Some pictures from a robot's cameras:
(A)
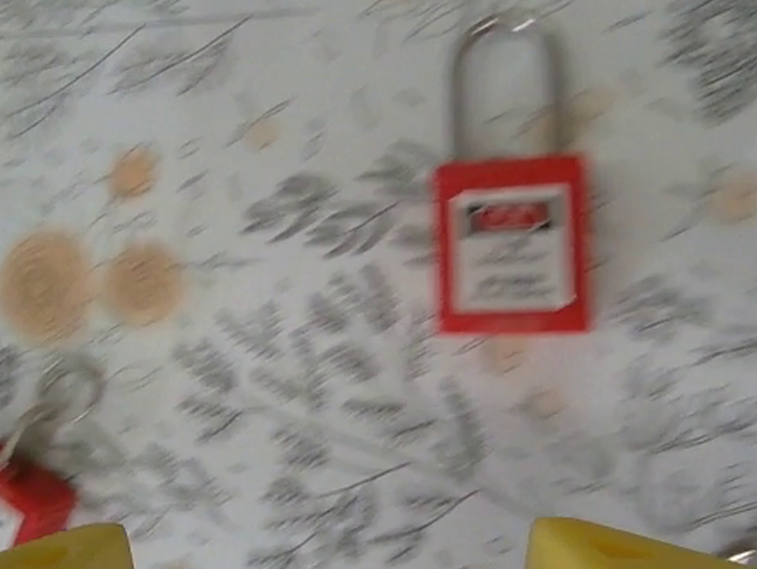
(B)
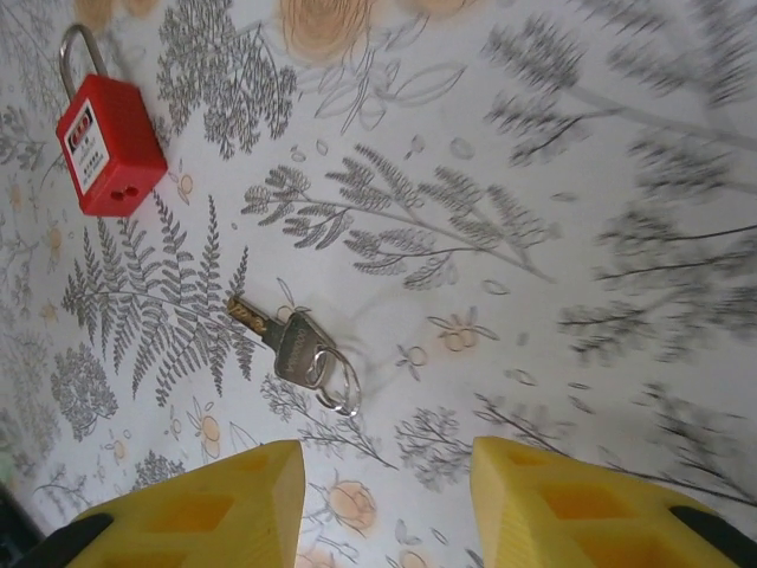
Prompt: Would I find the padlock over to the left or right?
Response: left

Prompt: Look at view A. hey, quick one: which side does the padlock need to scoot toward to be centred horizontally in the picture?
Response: left

